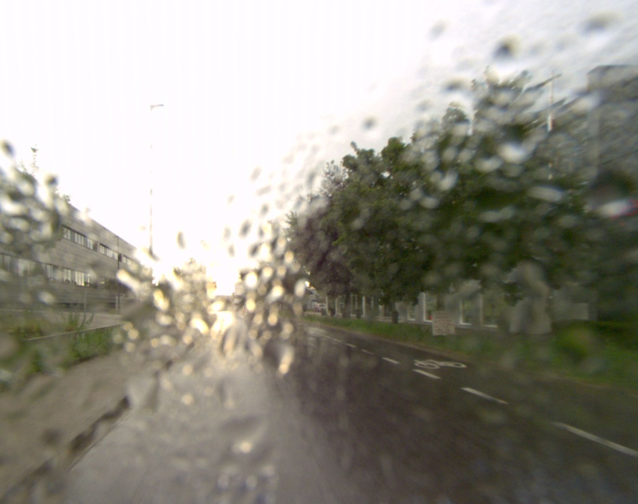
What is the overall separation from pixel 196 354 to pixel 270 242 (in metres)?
33.4

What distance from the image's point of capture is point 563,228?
11.6 m

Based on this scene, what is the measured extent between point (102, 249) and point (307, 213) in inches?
1258

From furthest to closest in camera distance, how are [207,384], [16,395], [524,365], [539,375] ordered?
[524,365] → [539,375] → [207,384] → [16,395]

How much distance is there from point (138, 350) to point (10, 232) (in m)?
5.18

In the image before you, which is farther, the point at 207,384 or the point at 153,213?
the point at 153,213

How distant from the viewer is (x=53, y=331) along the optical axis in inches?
391

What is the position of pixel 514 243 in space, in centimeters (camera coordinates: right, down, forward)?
(507, -13, 1271)

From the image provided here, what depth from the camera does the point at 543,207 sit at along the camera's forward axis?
11.7 metres

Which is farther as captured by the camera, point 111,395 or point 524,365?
point 524,365

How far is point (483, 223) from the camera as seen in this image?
11.0m

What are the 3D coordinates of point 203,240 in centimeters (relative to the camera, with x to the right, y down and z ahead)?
(-1548, -148, 5344)

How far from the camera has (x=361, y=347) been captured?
15125 millimetres

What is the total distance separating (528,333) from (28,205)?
19954 millimetres

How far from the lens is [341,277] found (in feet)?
86.7

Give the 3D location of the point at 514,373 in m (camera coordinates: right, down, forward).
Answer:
(3.82, 2.50, 9.14)

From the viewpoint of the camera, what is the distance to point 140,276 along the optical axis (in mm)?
27835

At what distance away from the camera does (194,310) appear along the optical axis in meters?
31.2

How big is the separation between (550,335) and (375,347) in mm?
8758

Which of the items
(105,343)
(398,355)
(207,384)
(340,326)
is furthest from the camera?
(340,326)

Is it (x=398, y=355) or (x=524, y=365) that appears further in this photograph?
(x=398, y=355)

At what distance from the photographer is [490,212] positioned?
11.6 metres

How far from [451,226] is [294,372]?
214 inches
